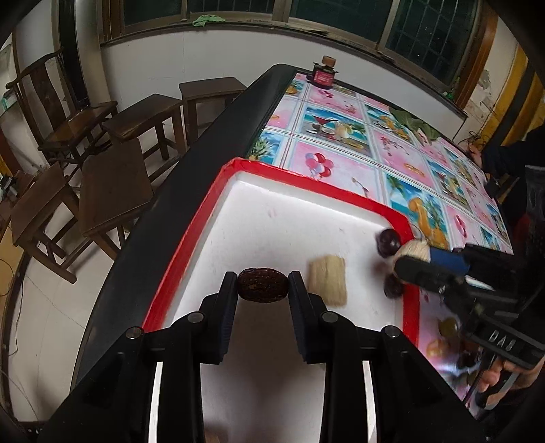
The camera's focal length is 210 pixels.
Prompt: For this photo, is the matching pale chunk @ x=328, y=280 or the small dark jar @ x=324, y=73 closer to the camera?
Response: The matching pale chunk

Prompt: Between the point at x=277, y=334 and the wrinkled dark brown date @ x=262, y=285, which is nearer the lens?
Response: The wrinkled dark brown date @ x=262, y=285

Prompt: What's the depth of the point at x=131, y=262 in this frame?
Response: Approximately 0.159 m

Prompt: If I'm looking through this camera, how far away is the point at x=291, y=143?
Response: Approximately 0.277 m

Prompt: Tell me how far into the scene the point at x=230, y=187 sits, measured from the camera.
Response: Approximately 0.210 m

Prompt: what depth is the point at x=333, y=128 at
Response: Approximately 0.325 m

